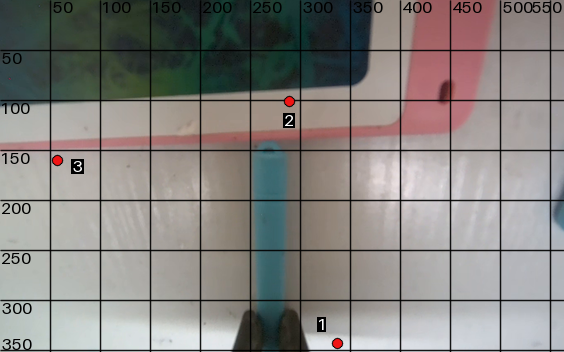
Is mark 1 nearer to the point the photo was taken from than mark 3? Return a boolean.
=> false
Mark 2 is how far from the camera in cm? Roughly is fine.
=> approx. 7cm
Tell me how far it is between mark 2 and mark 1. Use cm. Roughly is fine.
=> approx. 8cm
